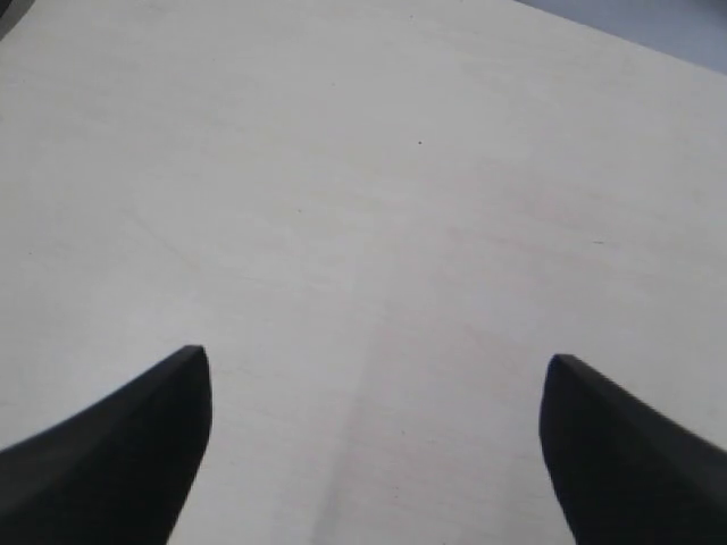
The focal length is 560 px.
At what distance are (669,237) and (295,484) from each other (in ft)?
0.880

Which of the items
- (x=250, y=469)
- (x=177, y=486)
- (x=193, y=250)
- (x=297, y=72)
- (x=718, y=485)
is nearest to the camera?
(x=718, y=485)

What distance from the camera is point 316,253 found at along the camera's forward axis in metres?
0.315

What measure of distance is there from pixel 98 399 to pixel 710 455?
26.2 centimetres

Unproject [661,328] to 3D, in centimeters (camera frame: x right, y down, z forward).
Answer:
(17.4, 4.5, 32.8)

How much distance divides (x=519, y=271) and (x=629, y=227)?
0.273 ft

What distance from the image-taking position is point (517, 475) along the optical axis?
0.929 ft

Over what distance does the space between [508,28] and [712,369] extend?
260 mm

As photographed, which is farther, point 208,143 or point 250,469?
point 208,143

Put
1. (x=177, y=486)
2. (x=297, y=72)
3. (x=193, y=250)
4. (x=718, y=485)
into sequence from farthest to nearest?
(x=297, y=72) → (x=193, y=250) → (x=177, y=486) → (x=718, y=485)

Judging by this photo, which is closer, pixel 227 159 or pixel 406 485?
pixel 406 485

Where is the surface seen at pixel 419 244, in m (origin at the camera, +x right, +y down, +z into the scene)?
(0.033, -0.004, 0.327)

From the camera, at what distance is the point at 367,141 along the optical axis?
35.0 cm

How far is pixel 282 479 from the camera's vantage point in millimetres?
266

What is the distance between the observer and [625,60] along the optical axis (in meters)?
0.409

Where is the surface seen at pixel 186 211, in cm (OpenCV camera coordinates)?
(-9.8, -2.2, 31.4)

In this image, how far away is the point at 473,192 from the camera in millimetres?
347

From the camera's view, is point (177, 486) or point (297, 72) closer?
point (177, 486)

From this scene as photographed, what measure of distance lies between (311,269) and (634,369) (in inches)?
7.43

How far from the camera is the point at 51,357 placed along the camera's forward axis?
0.274m

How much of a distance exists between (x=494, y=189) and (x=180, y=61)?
0.213m

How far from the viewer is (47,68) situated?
0.337 metres

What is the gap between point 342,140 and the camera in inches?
13.70
